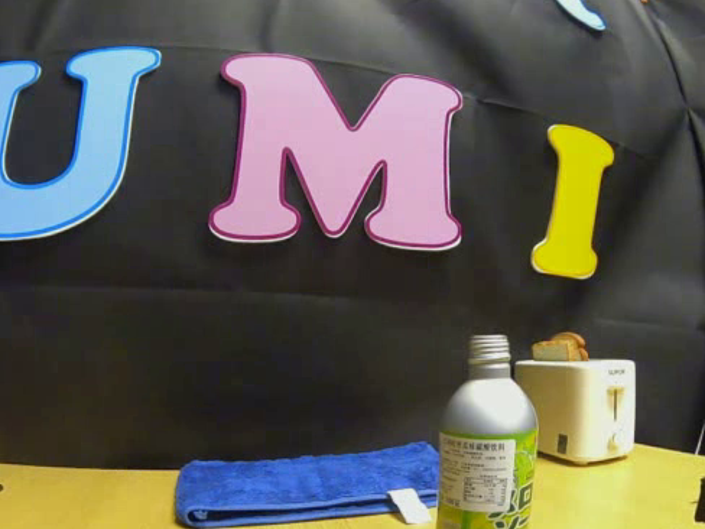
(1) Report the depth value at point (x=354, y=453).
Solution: 23.0 in.
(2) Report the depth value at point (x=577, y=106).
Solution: 29.5 in.
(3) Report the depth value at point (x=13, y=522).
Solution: 10.9 in.
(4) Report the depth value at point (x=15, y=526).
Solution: 10.6 in.
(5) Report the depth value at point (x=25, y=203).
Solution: 18.6 in.
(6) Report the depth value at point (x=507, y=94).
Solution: 28.6 in.
